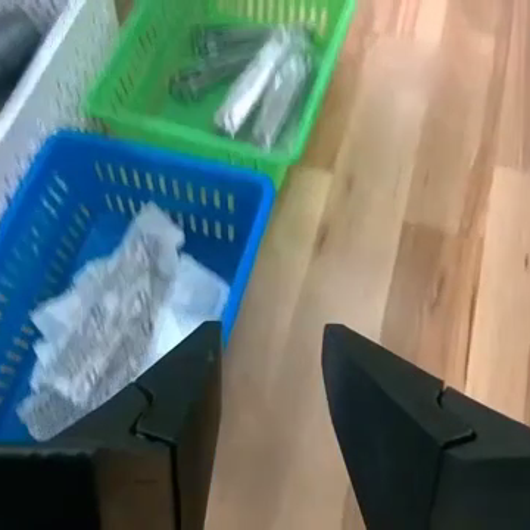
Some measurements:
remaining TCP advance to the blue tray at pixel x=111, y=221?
Around 16.5cm to go.
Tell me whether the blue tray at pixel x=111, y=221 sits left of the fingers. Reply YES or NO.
YES.
